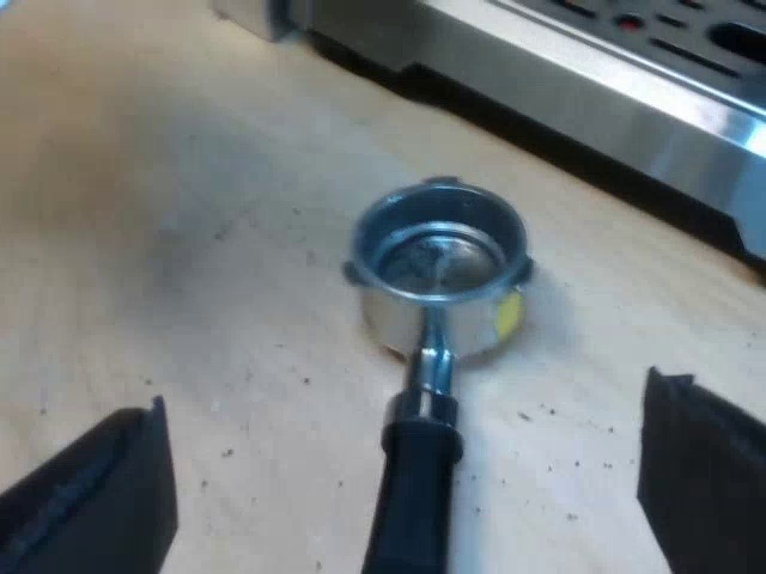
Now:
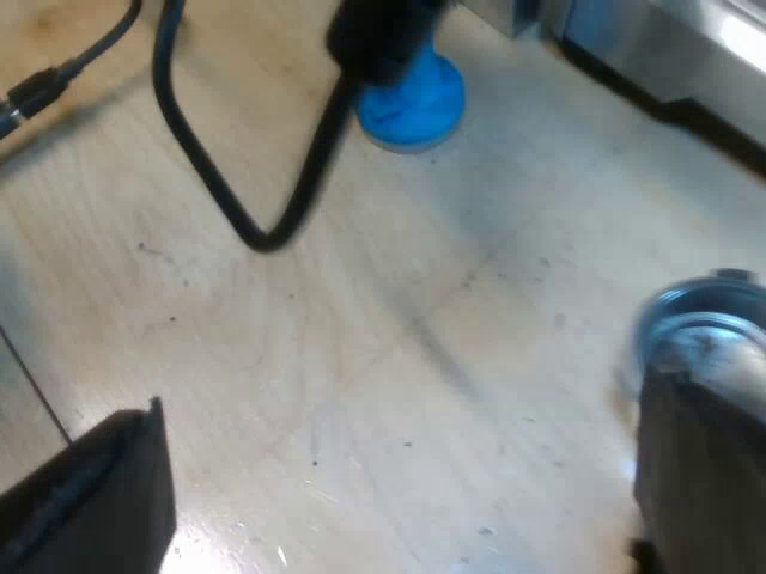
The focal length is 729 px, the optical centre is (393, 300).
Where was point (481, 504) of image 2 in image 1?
[222, 426]
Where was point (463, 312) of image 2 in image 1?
[214, 258]
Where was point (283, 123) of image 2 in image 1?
[40, 112]
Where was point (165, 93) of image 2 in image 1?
out of view
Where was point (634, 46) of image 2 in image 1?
[366, 23]
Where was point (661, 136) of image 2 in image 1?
[404, 110]
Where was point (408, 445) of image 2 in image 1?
[148, 380]
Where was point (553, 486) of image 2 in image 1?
[298, 401]
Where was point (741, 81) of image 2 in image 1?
[450, 35]
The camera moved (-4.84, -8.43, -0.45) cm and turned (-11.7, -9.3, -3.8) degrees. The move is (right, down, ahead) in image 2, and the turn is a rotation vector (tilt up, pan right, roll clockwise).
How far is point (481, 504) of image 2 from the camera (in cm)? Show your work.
In image 1: (222, 426)
Lens distortion: small
Corrected for the turn = (222, 426) rotated by (11.7, 9.3, 3.8) degrees = (342, 267)
Shift in y = 267 - 504 = -237 px
Pixels from centre = 267 - 300 = -33 px
Depth = (focal length * move down - pixels from centre * move ahead) / shift = (729 * (-8.43) - (-33) * (-0.45)) / (-237) = (-6145.47 - 14.85) / (-237) = -6160.32 / (-237) = 26.0 cm
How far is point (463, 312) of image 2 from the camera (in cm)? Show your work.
In image 1: (214, 258)
Lens distortion: small
Corrected for the turn = (214, 258) rotated by (11.7, 9.3, 3.8) degrees = (340, 100)
Shift in y = 100 - 312 = -212 px
Pixels from centre = 100 - 300 = -200 px
Depth = (focal length * move down - pixels from centre * move ahead) / shift = (729 * (-8.43) - (-200) * (-0.45)) / (-212) = (-6145.47 - 90) / (-212) = -6235.47 / (-212) = 29.4 cm
